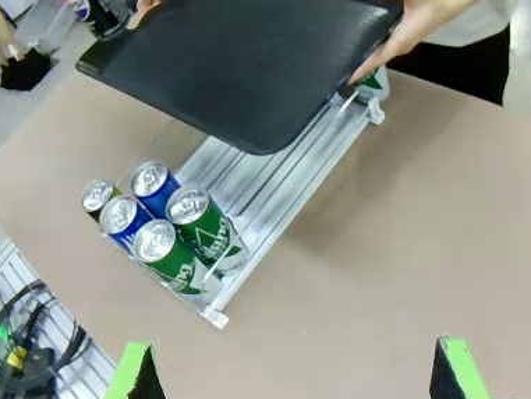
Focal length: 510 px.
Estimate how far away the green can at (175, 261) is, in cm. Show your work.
Physical size: about 4.3 cm
Edge pixels: (160, 275), (190, 249)
Apparent size = sqrt((190 - 160)^2 + (275 - 249)^2) = 40 px
Depth = focal length * physical size / apparent size = 510 * 4.3 / 40 = 54.8 cm
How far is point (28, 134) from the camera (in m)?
0.973
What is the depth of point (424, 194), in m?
0.641
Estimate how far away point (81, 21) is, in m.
3.009
